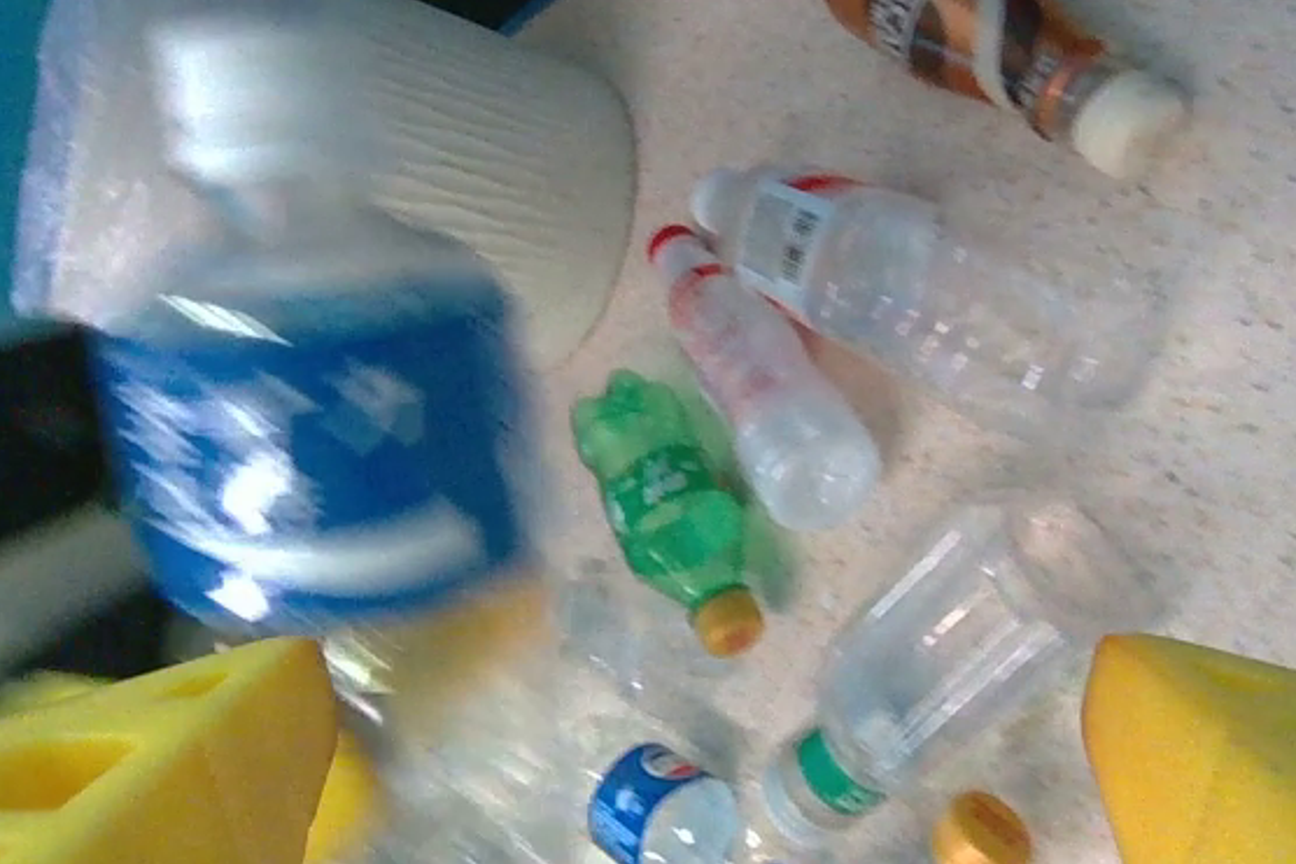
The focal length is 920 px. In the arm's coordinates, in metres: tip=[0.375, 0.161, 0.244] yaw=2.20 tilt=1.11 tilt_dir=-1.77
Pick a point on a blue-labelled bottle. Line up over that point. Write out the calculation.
Blue-labelled bottle: at (294, 455)
Going straight down, the gripper lands: right of the image
Offset right in the image ≈ -0.054 m
Offset up in the image ≈ 0.028 m
Image right, in the arm's axes = (cos(yaw), sin(yaw)) = (cos(2.20), sin(2.20)) = (-0.589, 0.808)
Image up, in the arm's axes = (-sin(yaw), cos(yaw)) = (-0.808, -0.589)
Move = offset right × image right + offset up × image up = -0.054 × (-0.589, 0.808) + 0.028 × (-0.808, -0.589) = (0.009, -0.060) m
Target = tip + move = (0.375, 0.161) + (0.009, -0.060) = (0.384, 0.101) m
Distance to move = √(0.009² + (-0.060)²) = 0.061 m
Lined up to begin with (within 0.02 m)? 0.061 ≥ 0.02, so no
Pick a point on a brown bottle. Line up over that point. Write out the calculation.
Brown bottle: at (970, 12)
Going straight down, the gripper lands: right of the image
Offset right in the image ≈ -0.085 m
Offset up in the image ≈ 0.202 m
Image right, in the arm's axes = (cos(yaw), sin(yaw)) = (cos(2.20), sin(2.20)) = (-0.589, 0.808)
Image up, in the arm's axes = (-sin(yaw), cos(yaw)) = (-0.808, -0.589)
Move = offset right × image right + offset up × image up = -0.085 × (-0.589, 0.808) + 0.202 × (-0.808, -0.589) = (-0.113, -0.188) m
Target = tip + move = (0.375, 0.161) + (-0.113, -0.188) = (0.262, -0.027) m
Distance to move = √((-0.113)² + (-0.188)²) = 0.219 m
Lined up to begin with (within 0.02 m)? 0.219 ≥ 0.02, so no
